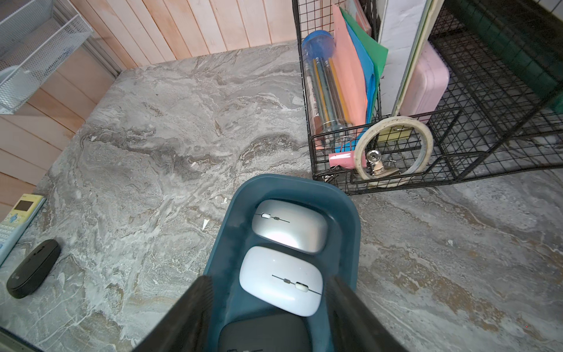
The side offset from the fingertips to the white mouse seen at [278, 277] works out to 0.9 cm to the right.
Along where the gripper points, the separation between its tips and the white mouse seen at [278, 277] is 10.3 cm.
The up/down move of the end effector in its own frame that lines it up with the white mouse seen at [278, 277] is 13.1 cm down.
